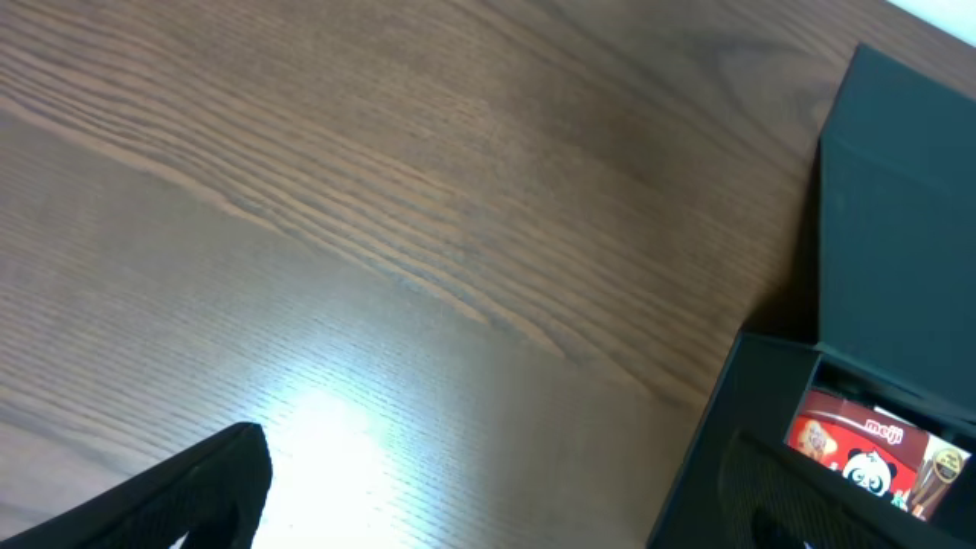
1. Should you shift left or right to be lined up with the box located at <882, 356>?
right
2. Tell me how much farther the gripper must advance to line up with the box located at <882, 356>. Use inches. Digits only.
7.0
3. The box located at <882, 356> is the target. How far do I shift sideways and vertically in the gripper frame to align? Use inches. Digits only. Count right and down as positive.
[9.5, 4.1]
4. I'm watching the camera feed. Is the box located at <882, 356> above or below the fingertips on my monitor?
above
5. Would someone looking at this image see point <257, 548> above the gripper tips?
no
